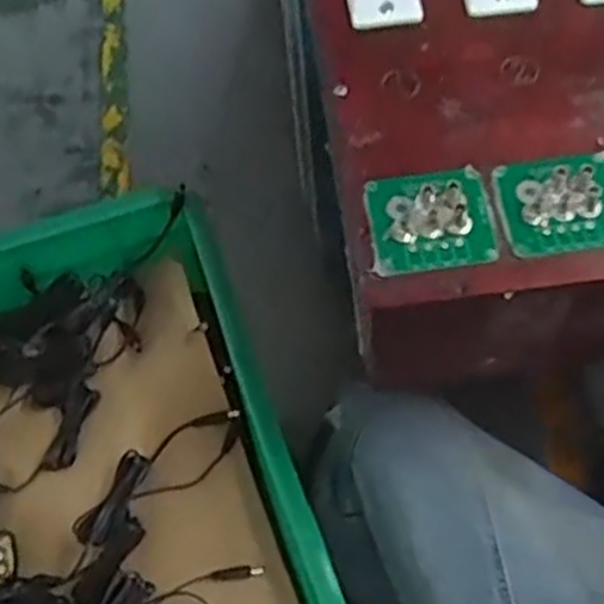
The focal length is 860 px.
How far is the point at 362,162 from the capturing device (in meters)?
0.516

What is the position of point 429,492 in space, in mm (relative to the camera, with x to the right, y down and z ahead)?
(94, 141, 621)

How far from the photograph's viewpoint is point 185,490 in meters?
0.665

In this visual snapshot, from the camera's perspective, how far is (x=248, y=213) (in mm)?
1510

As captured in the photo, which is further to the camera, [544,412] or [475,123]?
[544,412]

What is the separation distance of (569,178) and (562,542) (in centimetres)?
27.1

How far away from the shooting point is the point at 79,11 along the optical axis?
1759 millimetres

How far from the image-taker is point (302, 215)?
148.0 centimetres

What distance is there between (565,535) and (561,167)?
276mm

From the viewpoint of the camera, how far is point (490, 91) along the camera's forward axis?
0.525m

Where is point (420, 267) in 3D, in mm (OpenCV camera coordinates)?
(65, -18, 467)

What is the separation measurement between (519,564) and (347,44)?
364 millimetres

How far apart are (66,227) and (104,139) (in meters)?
0.788

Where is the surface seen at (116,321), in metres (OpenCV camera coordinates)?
(-0.156, 0.019, 0.756)

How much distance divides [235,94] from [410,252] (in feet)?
3.416

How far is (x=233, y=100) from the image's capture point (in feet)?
4.764

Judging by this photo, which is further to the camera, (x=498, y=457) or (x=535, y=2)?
(x=498, y=457)

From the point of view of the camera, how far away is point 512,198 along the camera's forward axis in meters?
0.484

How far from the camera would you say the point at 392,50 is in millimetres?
555

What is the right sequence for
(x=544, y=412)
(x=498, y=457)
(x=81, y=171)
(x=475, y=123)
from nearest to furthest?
(x=475, y=123) → (x=498, y=457) → (x=544, y=412) → (x=81, y=171)

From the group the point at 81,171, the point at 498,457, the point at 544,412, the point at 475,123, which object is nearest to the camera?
the point at 475,123

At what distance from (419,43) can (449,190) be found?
0.123 meters

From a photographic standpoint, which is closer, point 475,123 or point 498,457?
point 475,123
